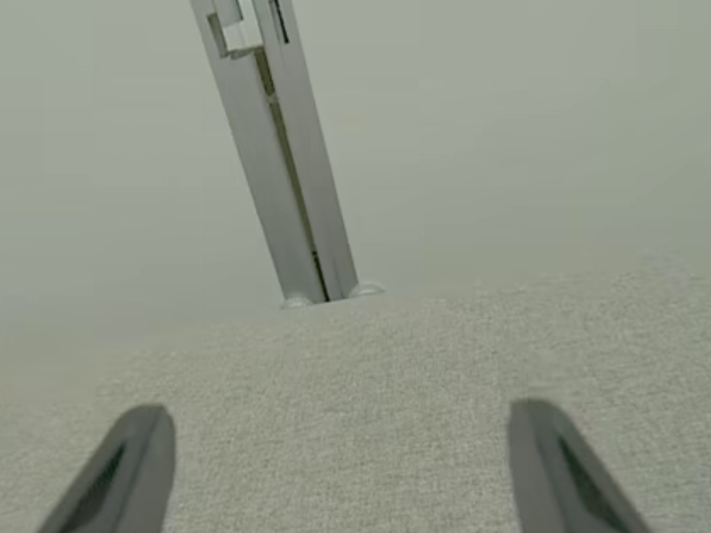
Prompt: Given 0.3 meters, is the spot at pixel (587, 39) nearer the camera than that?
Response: nope

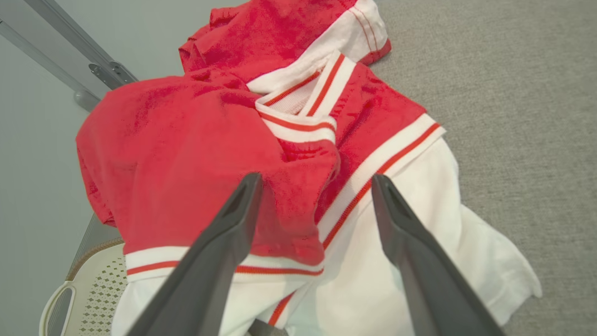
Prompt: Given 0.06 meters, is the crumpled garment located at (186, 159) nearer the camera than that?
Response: nope

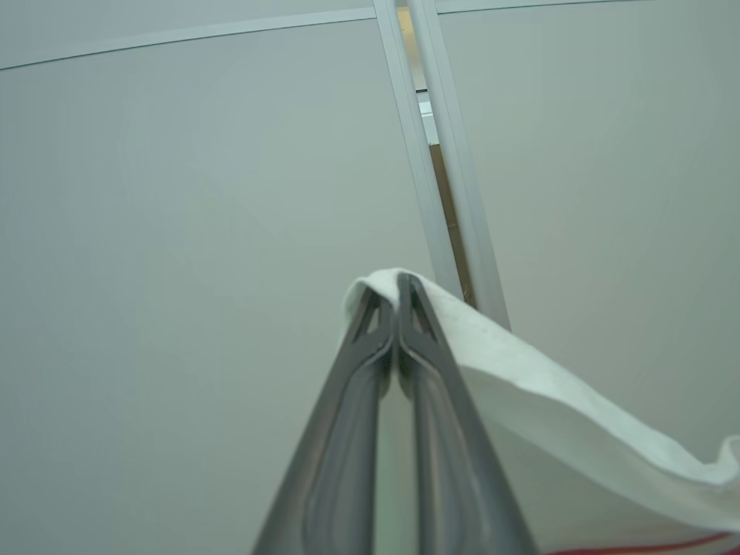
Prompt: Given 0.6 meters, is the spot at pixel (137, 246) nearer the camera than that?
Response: yep

